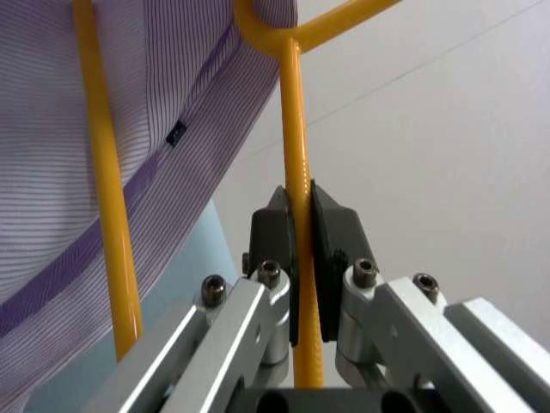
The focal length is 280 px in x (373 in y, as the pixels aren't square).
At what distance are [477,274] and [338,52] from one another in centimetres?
50.3

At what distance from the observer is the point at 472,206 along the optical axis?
0.654 metres

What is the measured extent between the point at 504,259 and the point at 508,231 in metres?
0.049

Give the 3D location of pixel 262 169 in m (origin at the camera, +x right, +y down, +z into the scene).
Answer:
(-0.021, -0.062, 0.594)

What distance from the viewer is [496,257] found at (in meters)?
0.637

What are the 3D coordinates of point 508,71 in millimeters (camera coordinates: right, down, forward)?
(561, -244, 656)

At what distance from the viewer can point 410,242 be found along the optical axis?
612mm

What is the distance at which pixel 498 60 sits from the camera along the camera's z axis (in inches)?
25.93

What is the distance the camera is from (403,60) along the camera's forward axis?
0.690 meters

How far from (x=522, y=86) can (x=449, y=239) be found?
12.97 inches

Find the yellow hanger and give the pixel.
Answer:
(296, 129)

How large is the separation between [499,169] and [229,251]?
644mm

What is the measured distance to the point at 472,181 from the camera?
0.657 meters

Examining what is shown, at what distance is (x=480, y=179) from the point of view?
2.150ft

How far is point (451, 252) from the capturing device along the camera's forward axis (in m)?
0.623
